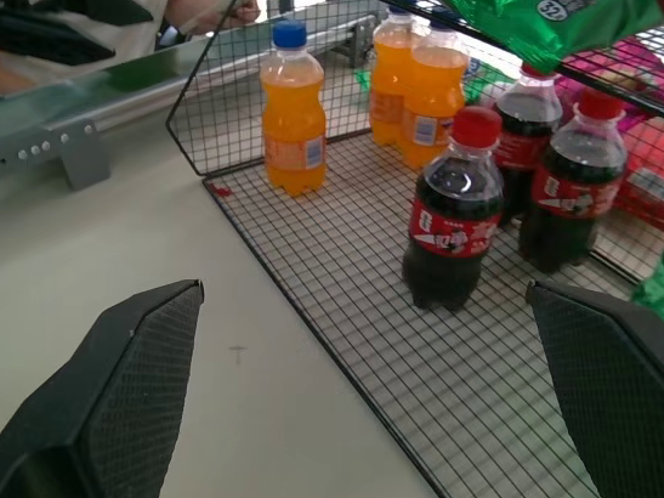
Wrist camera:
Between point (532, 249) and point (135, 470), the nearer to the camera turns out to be point (135, 470).
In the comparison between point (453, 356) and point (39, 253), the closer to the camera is point (453, 356).
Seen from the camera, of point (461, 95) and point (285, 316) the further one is point (461, 95).
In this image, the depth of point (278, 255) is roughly 16.9 inches.
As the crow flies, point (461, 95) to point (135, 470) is 19.3 inches.
